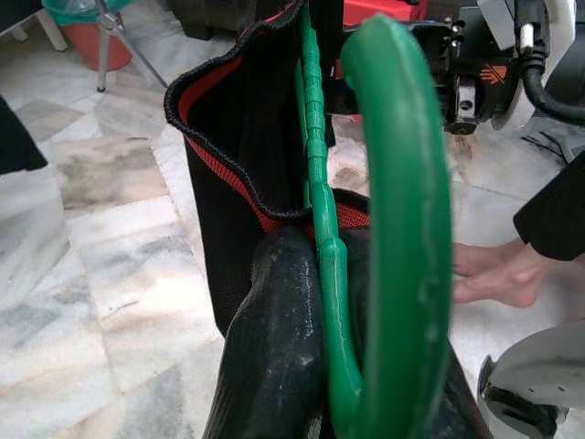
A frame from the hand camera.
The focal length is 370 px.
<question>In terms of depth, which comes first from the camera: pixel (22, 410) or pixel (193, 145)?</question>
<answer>pixel (193, 145)</answer>
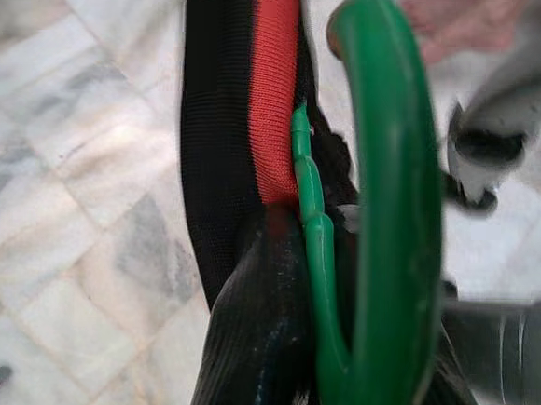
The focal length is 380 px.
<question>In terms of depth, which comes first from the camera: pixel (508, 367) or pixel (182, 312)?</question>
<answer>pixel (508, 367)</answer>
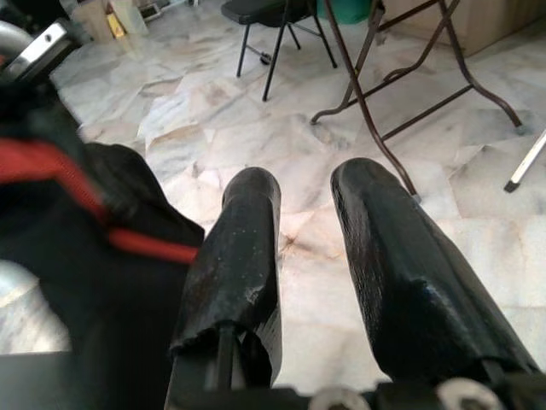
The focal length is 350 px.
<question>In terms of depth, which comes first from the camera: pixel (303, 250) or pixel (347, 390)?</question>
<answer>pixel (347, 390)</answer>
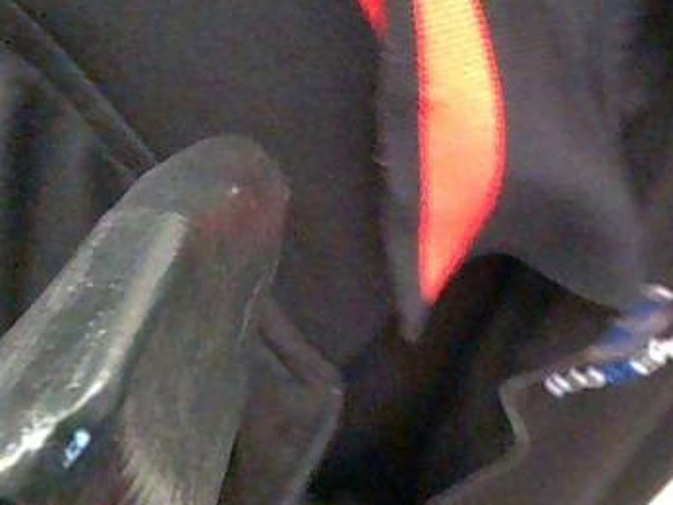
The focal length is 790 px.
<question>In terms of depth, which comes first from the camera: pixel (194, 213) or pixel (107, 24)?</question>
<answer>pixel (194, 213)</answer>
